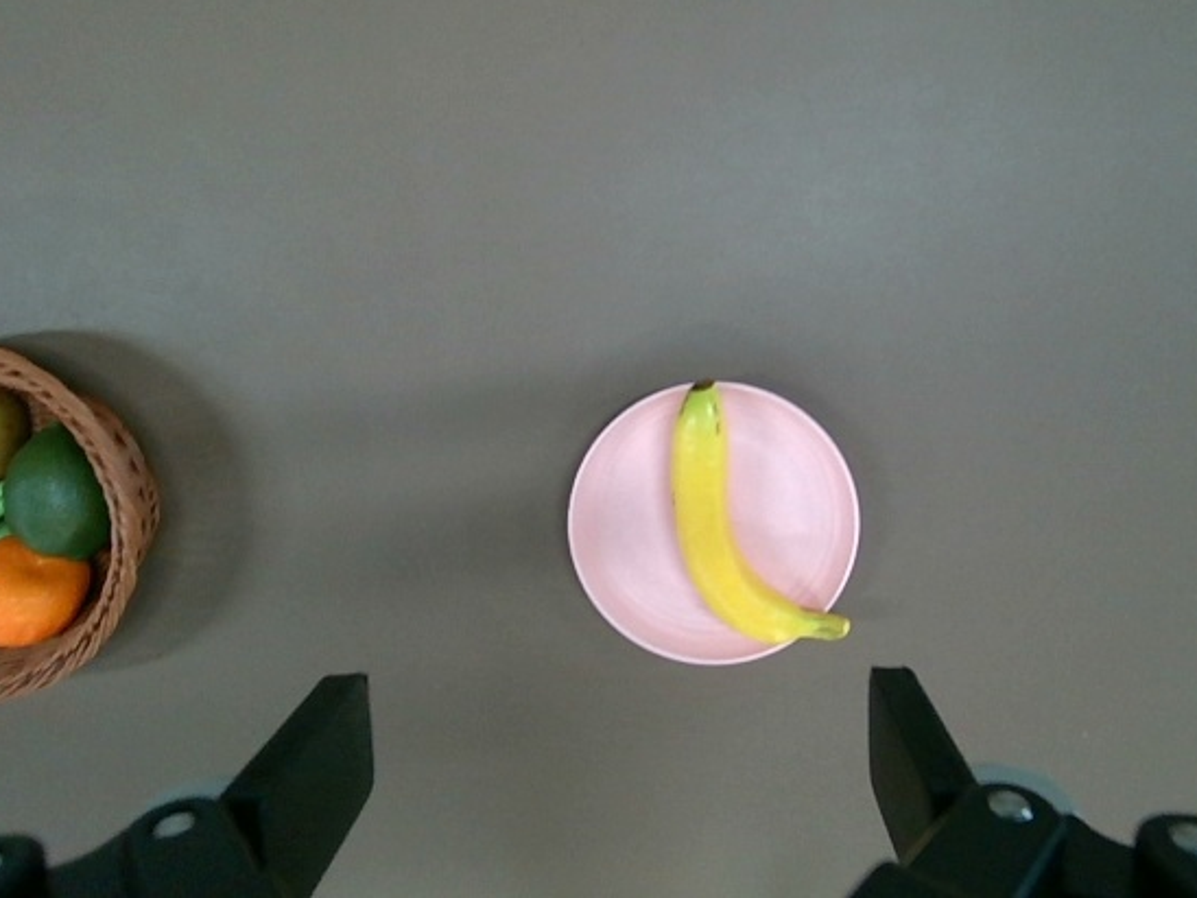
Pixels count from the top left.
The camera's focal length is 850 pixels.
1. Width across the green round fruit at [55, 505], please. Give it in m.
roughly 0.059 meters
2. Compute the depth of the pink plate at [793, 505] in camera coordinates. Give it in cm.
roughly 58.6 centimeters
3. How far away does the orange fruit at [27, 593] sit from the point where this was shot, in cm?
roughly 54.7 centimeters
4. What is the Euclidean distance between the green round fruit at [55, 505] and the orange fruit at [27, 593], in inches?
roughly 2.6 inches
